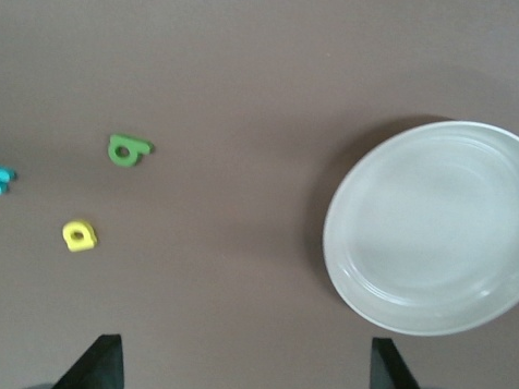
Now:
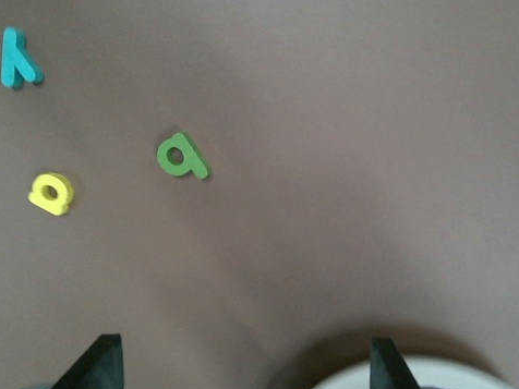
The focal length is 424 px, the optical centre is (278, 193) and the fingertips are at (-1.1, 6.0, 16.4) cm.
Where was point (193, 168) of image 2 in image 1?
[139, 151]
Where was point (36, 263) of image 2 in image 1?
[108, 285]
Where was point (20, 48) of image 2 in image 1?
out of view
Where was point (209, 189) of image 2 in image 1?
[160, 155]
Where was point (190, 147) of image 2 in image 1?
[125, 139]
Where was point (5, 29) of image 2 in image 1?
out of view
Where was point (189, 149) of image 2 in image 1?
[126, 141]
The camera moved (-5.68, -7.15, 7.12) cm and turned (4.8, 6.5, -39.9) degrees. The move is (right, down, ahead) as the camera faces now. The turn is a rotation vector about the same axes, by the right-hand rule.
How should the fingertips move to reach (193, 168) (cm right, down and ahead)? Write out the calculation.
Match in image 1: (139, 151)
Lens distortion: small
With the camera's turn undone = (139, 151) rotated by (-4.8, -6.5, 39.9) degrees = (140, 85)
Parallax in y = 85 - 168 = -83 px
Pixels from centre = 85 - 193 = -108 px
Depth = (focal length · move down - pixels from centre · move ahead) / parallax = (424 · (-7.15) - (-108) · 7.12) / (-83) = (-3031.6 - (-768.96)) / (-83) = -2262.64 / (-83) = 27.3 cm
Right of the camera = (x - centre x) · depth / focal length = (193 - 278) · 27.3 / 424 = -5.5 cm
Down from the camera = (y - centre y) · depth / focal length = (168 - 193) · 27.3 / 424 = -1.6 cm
From the fingertips = (right, down, depth) - fingertips = (-5.5, -1.6, 27.3) - (-1.1, 6.0, 16.4) = (-4.4, -7.6, 10.9) cm
Between the fingers? no
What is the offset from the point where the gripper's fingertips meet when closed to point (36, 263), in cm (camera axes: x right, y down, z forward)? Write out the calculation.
Match in image 1: (108, 285)
Lens distortion: small
With the camera's turn undone = (108, 285) rotated by (-4.8, -6.5, 39.9) degrees = (17, 169)
Parallax in y = 169 - 263 = -94 px
Pixels from centre = 169 - 193 = -24 px
Depth = (focal length · move down - pixels from centre · move ahead) / parallax = (424 · (-7.15) - (-24) · 7.12) / (-94) = (-3031.6 - (-170.88)) / (-94) = -2860.72 / (-94) = 30.4 cm
Right of the camera ≈ -17.6 cm
Down from the camera ≈ 5.1 cm
From the fingertips = (right, down, depth) - fingertips = (-17.6, 5.1, 30.4) - (-1.1, 6.0, 16.4) = (-16.5, -0.9, 14.0) cm
Between the fingers? no
